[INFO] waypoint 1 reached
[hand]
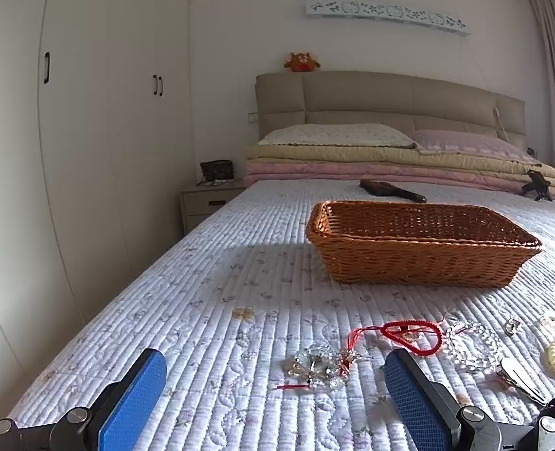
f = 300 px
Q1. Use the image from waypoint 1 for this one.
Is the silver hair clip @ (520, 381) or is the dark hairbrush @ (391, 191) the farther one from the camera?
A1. the dark hairbrush

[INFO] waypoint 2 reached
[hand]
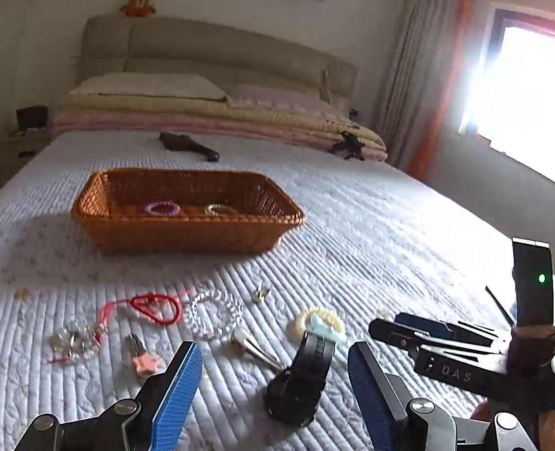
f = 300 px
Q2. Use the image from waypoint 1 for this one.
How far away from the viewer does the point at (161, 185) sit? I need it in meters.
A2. about 1.620 metres

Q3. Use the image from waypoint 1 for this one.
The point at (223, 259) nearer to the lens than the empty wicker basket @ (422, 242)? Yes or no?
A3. no

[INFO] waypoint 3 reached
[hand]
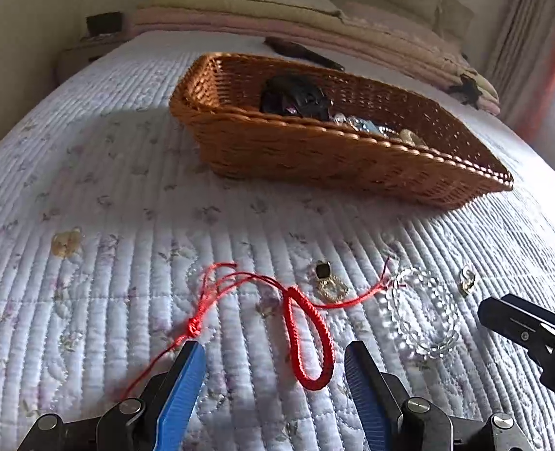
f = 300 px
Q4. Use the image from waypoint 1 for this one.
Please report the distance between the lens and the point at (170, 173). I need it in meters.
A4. about 1.725 metres

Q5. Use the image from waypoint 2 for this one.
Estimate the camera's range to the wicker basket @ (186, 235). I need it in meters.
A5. about 0.335 metres

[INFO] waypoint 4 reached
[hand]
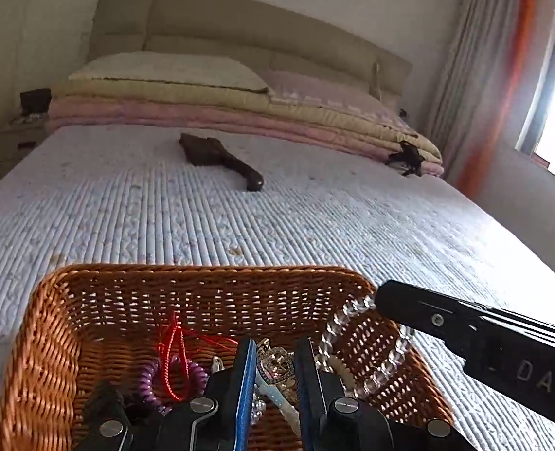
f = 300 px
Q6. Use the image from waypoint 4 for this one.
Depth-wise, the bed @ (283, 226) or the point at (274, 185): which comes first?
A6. the bed @ (283, 226)

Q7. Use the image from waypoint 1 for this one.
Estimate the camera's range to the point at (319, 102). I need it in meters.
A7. about 1.724 metres

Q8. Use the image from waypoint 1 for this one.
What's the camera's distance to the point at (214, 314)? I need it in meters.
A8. about 0.279 metres

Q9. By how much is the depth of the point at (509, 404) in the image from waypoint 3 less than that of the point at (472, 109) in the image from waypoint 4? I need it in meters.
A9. 1.573 metres

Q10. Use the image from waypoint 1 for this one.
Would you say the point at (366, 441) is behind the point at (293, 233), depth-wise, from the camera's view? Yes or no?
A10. no

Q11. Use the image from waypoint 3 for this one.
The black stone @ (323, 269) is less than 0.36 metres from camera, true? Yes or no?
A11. yes

